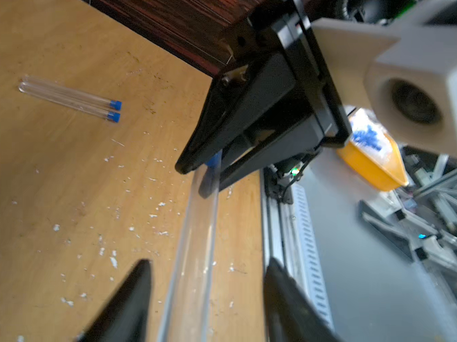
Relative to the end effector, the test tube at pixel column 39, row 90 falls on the left.
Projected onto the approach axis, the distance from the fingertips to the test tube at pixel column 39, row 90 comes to 32.7 centimeters.
